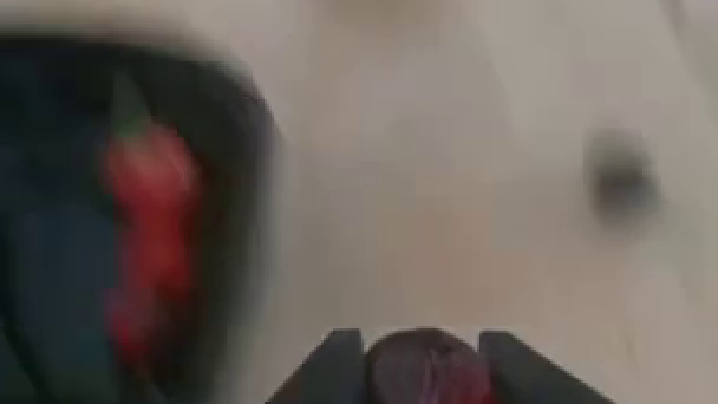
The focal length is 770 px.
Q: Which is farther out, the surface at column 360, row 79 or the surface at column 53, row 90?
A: The surface at column 360, row 79
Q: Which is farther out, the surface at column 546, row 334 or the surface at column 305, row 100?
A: The surface at column 305, row 100
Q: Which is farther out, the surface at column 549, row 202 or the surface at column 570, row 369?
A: The surface at column 549, row 202
